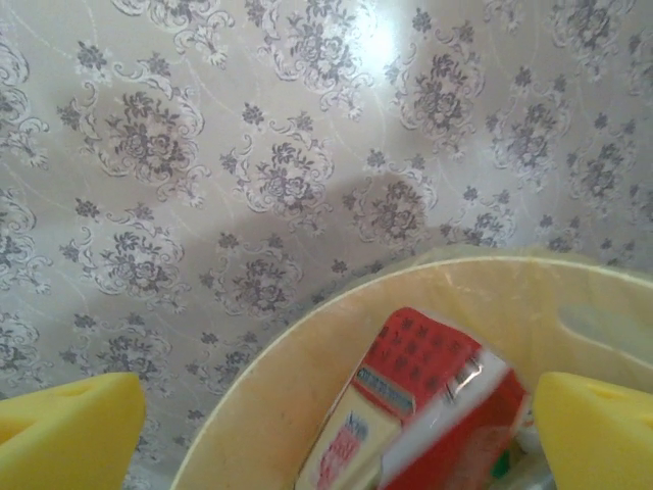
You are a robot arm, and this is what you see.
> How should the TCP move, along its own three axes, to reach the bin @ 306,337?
left by 1.8 cm, down by 8.3 cm, forward by 12.6 cm
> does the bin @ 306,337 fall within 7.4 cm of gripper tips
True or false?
false
